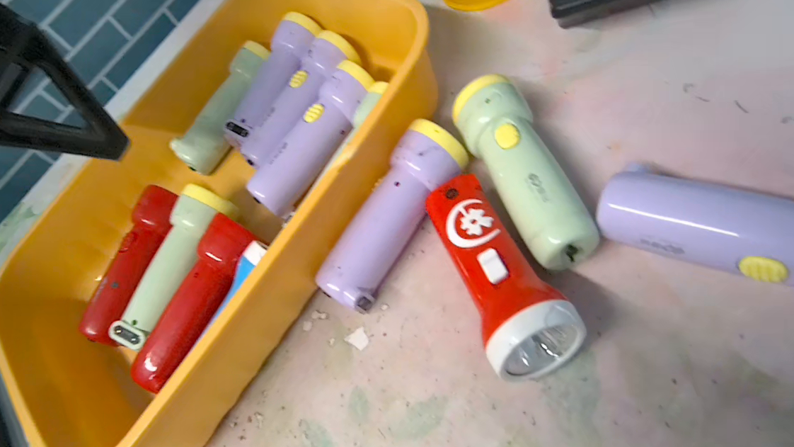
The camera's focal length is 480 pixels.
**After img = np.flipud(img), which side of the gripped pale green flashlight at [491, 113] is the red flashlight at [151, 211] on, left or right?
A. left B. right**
A

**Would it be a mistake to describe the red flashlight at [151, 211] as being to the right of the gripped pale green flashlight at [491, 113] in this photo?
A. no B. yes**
B

